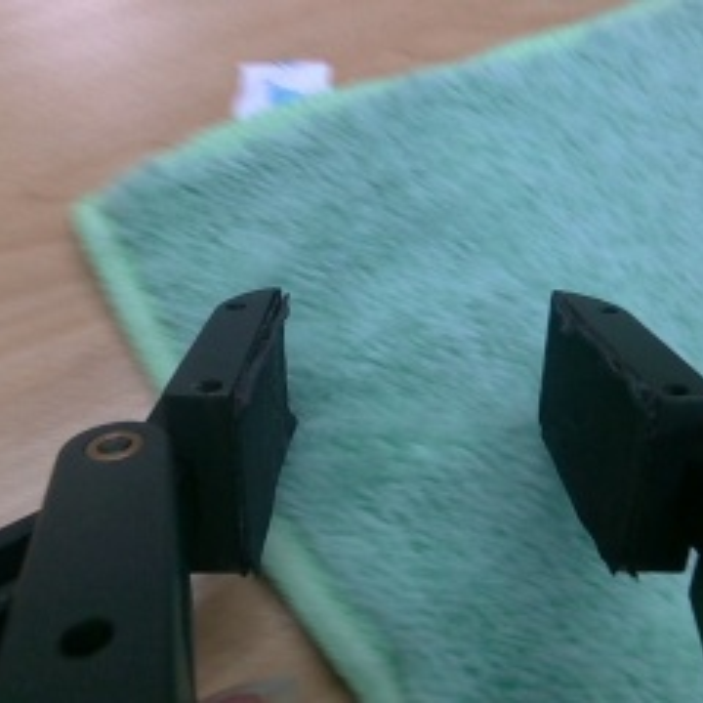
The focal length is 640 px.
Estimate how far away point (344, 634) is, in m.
0.097
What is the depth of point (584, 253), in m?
0.136
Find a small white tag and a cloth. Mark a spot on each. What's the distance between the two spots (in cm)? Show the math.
Small white tag: at (282, 86), depth ≈ 14.6 cm
Cloth: at (634, 188), depth ≈ 14.6 cm
Difference across the image ≈ 8.4 cm
Depth difference = 14.6 - 14.6 = 0.0 cm
Straight-line distance = √(difference across the image² + depth difference²) = √(8.4² + 0.0²) = 8.4 cm
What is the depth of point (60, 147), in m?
0.129
